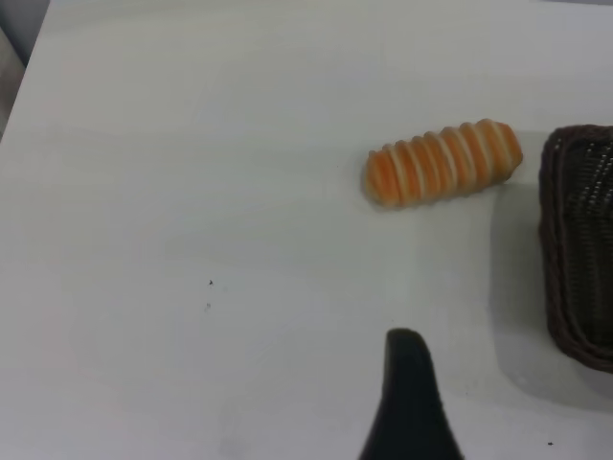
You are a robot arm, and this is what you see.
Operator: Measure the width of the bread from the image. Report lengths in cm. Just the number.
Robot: 5.9
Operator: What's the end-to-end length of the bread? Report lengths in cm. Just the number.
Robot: 14.5
